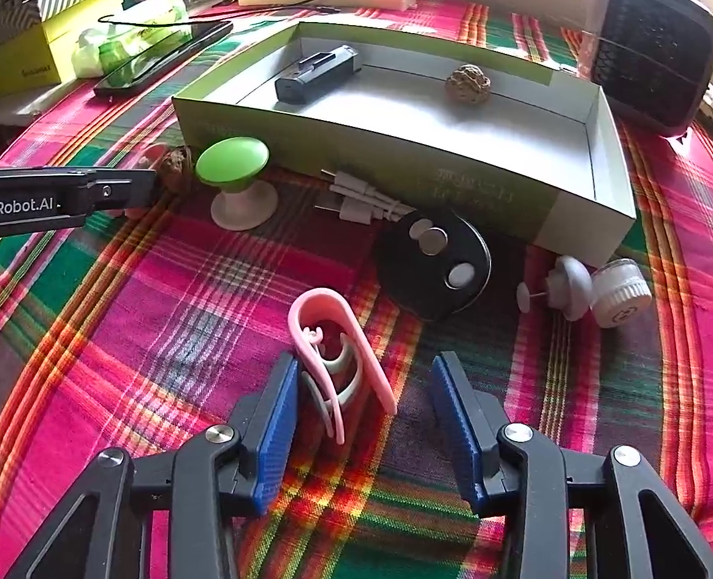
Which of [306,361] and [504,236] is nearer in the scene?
[306,361]

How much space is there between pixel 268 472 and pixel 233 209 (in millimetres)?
125

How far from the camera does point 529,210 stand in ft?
0.468

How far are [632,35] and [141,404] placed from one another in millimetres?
376

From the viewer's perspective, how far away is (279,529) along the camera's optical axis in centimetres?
9.8

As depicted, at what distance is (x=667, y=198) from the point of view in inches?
7.18

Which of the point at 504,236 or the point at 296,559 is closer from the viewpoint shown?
the point at 296,559

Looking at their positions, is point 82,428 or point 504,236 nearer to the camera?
point 82,428

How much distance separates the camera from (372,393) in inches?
4.88

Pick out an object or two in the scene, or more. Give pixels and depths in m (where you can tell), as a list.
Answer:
- green tray (428, 174): 0.150 m
- yellow box (37, 52)

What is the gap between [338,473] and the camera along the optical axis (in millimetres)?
109

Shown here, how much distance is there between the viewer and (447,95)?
0.755 feet

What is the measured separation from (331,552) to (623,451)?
0.085m

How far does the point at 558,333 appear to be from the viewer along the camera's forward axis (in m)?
0.135

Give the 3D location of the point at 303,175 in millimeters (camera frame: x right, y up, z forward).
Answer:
(-27, 58, 185)

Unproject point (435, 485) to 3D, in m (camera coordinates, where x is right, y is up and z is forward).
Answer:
(0.024, -0.062, 0.106)

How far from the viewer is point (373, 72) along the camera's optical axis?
250mm

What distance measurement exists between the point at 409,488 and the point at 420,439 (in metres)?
0.017
